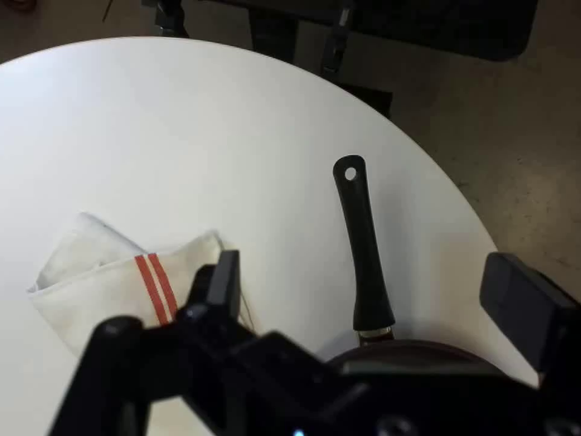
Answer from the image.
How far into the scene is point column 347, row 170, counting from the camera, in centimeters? About 47.3 cm
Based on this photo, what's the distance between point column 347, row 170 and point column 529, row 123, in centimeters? About 103.3 cm
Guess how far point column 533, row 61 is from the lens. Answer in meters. About 1.271 m
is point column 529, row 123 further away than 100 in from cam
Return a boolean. False
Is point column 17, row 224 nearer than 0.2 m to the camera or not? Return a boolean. False
